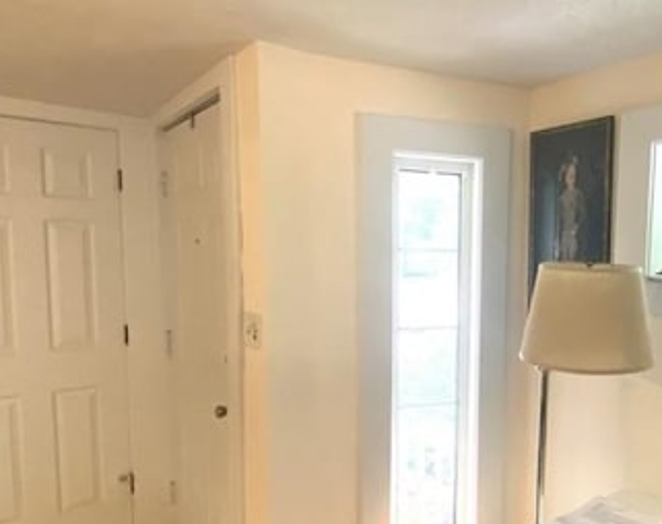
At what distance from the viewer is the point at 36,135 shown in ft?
8.86

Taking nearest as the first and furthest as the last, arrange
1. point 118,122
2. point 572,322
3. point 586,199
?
point 572,322 < point 586,199 < point 118,122

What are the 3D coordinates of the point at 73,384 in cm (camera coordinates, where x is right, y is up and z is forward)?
(-109, -55, 277)

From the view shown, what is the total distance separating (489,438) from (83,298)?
72.8 inches

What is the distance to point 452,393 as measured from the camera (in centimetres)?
215

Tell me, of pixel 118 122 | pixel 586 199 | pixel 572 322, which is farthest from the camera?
pixel 118 122

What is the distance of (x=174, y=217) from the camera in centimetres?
273

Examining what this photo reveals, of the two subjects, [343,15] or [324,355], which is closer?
[343,15]

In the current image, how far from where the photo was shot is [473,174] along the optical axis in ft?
7.02

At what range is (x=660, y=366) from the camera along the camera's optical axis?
1689mm

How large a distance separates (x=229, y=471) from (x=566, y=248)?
143 cm

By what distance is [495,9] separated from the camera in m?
1.48

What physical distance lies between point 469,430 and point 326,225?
93 cm

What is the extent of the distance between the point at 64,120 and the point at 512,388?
2.13m

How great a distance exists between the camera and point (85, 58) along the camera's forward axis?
2.06 m

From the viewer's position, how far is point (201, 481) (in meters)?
2.57

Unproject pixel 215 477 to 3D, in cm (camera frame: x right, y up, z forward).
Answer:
(-44, -86, 239)

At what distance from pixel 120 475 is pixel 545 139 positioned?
7.77ft

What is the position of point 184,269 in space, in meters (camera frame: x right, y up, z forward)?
(-0.59, -0.04, 2.63)

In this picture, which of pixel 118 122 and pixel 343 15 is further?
pixel 118 122

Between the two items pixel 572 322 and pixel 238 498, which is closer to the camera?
pixel 572 322

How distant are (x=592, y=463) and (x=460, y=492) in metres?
0.51

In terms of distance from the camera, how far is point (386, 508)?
6.60 ft
